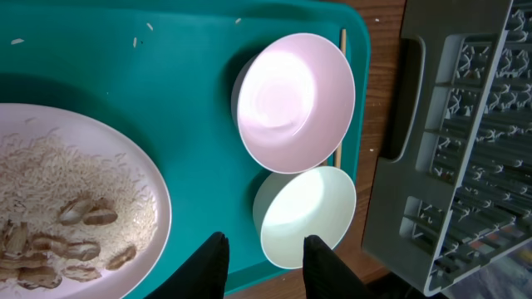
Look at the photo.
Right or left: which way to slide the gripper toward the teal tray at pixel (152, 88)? left
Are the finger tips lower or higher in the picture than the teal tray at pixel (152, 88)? lower
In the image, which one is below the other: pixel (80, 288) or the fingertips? pixel (80, 288)
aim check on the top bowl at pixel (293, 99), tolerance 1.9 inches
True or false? true
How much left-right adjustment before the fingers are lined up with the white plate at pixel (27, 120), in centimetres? left: 16.2 centimetres
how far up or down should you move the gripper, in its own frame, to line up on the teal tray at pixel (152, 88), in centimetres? up: 2.2 centimetres
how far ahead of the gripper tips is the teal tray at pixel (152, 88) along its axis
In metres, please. 0.146 metres
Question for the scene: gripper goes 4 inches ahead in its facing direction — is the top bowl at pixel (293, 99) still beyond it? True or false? true
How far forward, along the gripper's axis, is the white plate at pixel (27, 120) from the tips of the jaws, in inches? 4.0 inches
